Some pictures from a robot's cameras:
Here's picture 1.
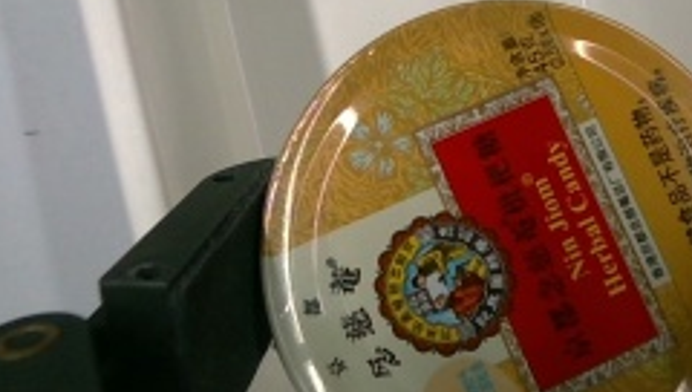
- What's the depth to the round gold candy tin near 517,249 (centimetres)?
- The range from the camera to the round gold candy tin near 517,249 is 7.9 centimeters.
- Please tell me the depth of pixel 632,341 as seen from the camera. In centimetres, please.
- Measured from the camera, pixel 632,341 is 7.7 centimeters away.
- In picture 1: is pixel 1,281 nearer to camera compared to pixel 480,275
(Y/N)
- N
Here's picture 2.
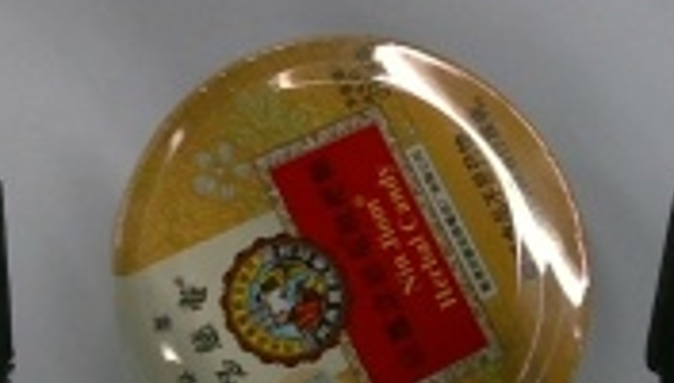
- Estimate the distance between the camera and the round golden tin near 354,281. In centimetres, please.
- The camera sees the round golden tin near 354,281 at a depth of 12.3 centimeters.
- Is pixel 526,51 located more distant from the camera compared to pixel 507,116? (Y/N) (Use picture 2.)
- Y
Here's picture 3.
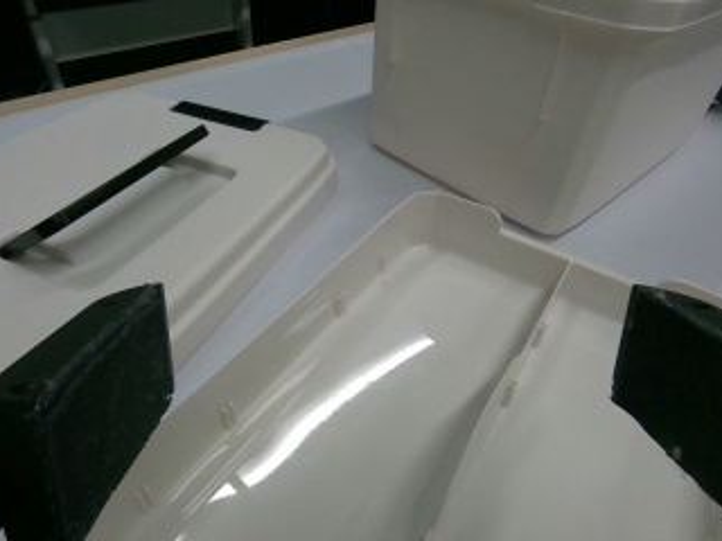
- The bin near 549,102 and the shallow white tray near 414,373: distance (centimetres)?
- The vector from the bin near 549,102 to the shallow white tray near 414,373 has a length of 14.7 centimeters.
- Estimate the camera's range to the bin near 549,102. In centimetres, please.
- From where the picture was taken, the bin near 549,102 is about 24.0 centimeters away.
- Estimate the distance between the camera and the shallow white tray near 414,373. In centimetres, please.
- From the lens, the shallow white tray near 414,373 is about 21.1 centimeters away.
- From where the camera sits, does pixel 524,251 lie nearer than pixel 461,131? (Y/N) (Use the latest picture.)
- Y
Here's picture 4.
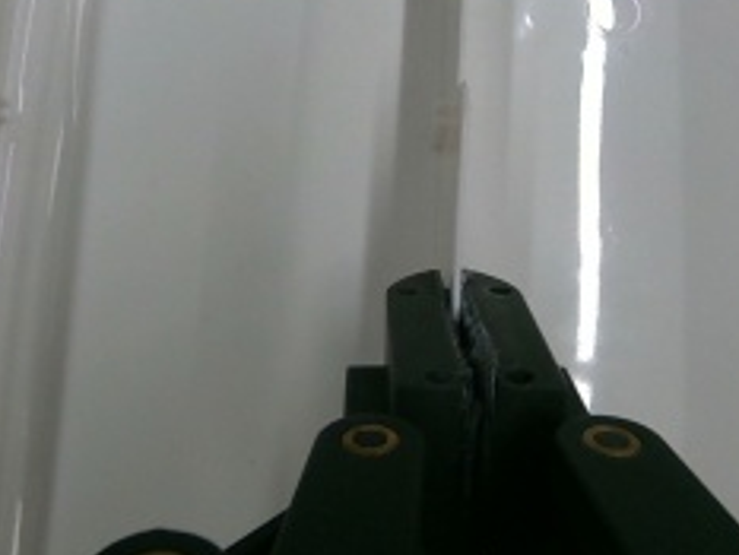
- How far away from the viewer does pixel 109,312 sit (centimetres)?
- In this image, the depth of pixel 109,312 is roughly 20.6 centimeters.
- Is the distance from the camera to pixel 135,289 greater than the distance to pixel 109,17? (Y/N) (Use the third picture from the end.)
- N
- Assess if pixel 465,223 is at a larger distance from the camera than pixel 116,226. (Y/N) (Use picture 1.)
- N
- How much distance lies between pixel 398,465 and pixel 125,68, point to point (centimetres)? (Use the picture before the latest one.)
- Measured in 3D, the distance from pixel 398,465 to pixel 125,68 is 180.2 centimeters.
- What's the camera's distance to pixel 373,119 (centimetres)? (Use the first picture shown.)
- The camera's distance to pixel 373,119 comes out to 8.1 centimeters.
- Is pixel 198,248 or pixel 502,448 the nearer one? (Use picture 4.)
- The nearer to the camera, of pixel 198,248 and pixel 502,448, is pixel 502,448.
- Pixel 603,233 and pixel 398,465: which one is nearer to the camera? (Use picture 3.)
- Between pixel 603,233 and pixel 398,465, the one that comes first in depth is pixel 398,465.
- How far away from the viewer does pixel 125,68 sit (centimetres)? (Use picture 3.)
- Relative to the camera, pixel 125,68 sits at a depth of 161.0 centimeters.
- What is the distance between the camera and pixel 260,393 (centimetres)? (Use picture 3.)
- The photo places pixel 260,393 at a depth of 19.4 centimeters.
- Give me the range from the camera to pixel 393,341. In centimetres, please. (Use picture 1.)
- Pixel 393,341 is at a depth of 8.0 centimeters.
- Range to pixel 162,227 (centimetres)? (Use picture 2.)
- The photo places pixel 162,227 at a depth of 11.9 centimeters.
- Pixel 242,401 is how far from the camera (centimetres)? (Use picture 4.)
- The z-distance from the camera to pixel 242,401 is 20.4 centimeters.
